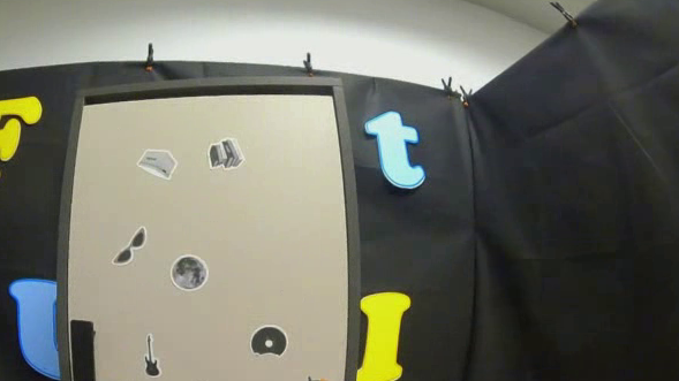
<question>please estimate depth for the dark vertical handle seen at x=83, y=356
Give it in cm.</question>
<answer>It's about 30.5 cm away.</answer>
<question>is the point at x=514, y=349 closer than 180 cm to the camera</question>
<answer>yes</answer>
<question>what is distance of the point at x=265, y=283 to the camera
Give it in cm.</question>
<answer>Somewhere near 41.3 cm.</answer>
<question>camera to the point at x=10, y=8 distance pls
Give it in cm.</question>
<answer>The point at x=10, y=8 sits about 102.6 cm away.</answer>
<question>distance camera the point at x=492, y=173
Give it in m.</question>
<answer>1.031 m from the camera.</answer>
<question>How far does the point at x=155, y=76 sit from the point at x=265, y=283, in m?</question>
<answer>That's roughly 0.848 m.</answer>
